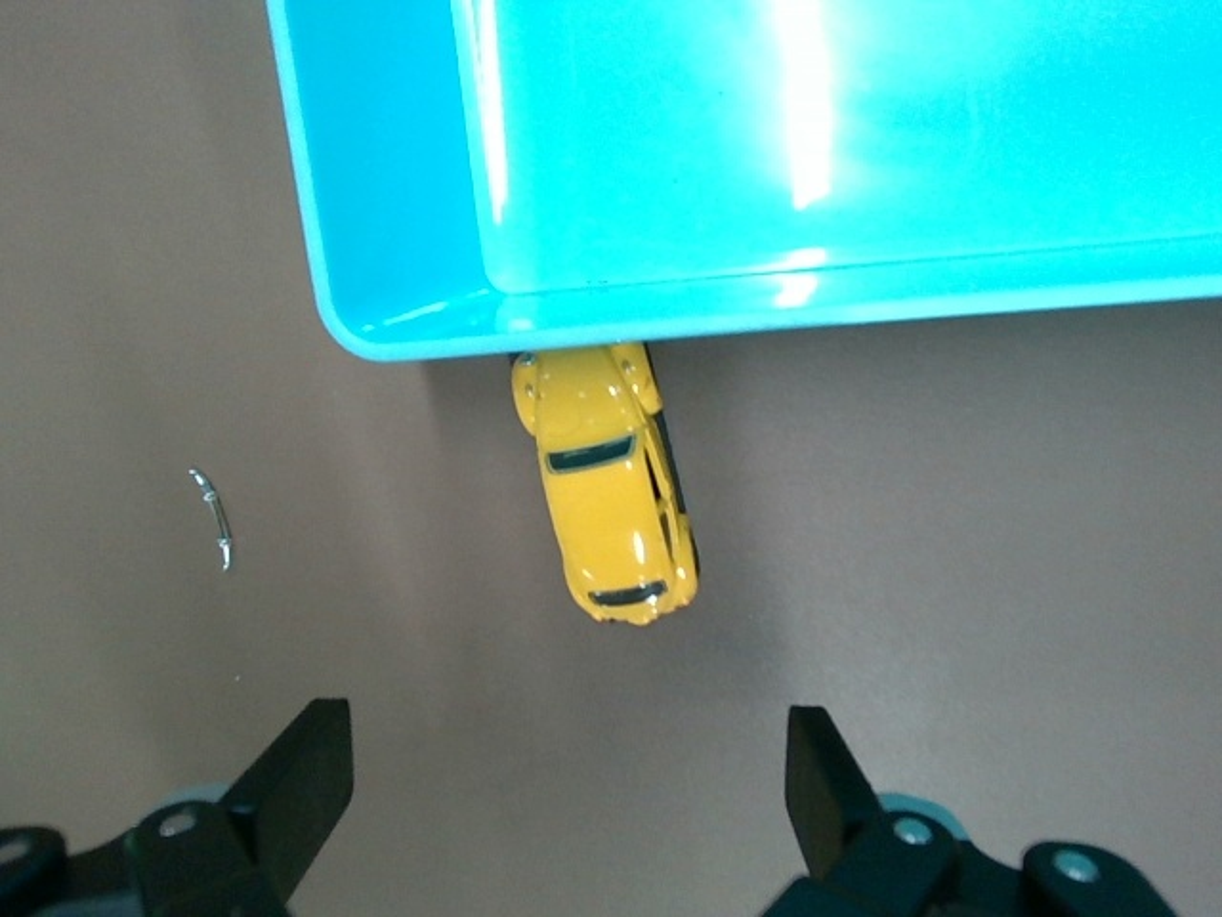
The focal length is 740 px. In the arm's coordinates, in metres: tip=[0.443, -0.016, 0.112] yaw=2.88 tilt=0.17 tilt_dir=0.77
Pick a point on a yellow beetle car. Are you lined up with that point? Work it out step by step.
Yellow beetle car: pixel (587, 402)
Spot straight below the gripper: (609, 588)
Offset right in the image ≈ -0.007 m
Offset up in the image ≈ 0.063 m
Image right, in the arm's axes = (cos(yaw), sin(yaw)) = (cos(2.88), sin(2.88)) = (-0.966, 0.259)
Image up, in the arm's axes = (-sin(yaw), cos(yaw)) = (-0.259, -0.966)
Move = offset right * image right + offset up * image up = -0.007 * (-0.966, 0.259) + 0.063 * (-0.259, -0.966) = (-0.010, -0.063) m
New position = tip + move = (0.443, -0.016) + (-0.010, -0.063) = (0.433, -0.079) m
Distance to move = sqrt((-0.010)^2 + (-0.063)^2) = 0.064 m
Lined up (within 0.02 m)? 0.064 >= 0.02, so no
